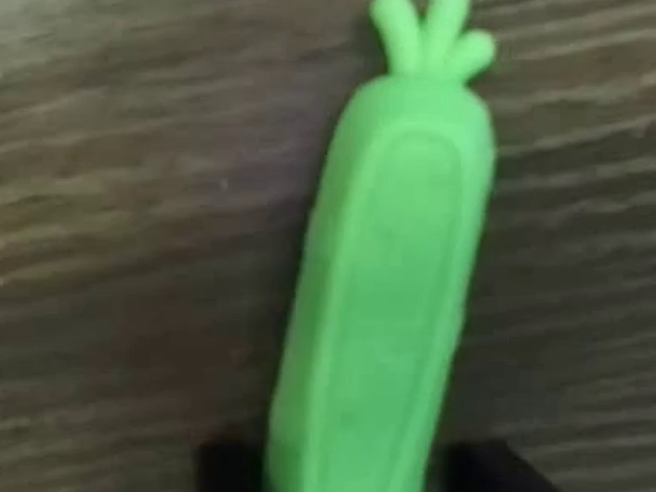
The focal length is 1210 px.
The scene depth at the surface at [351, 180] is 0.154 m.
The scene depth at the surface at [177, 190] is 0.163 m.
The scene depth at the surface at [475, 312] is 0.168 m.
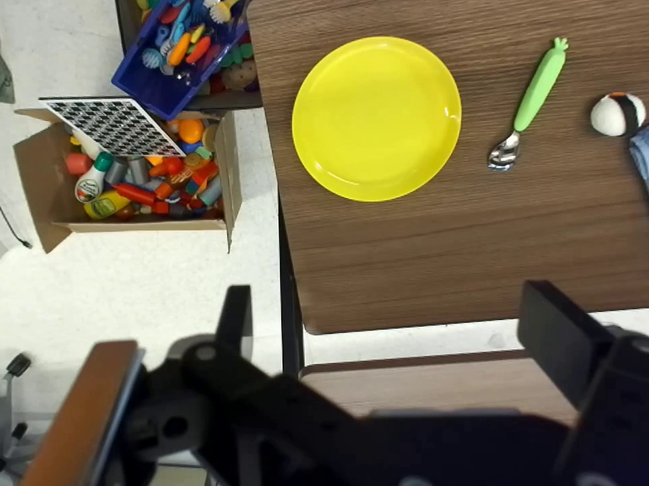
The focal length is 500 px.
The scene depth at the surface at [97, 331] is 1.685 m.
The scene depth at the surface at [130, 21] is 0.951 m.
The scene depth at the surface at [205, 281] is 1.575 m.
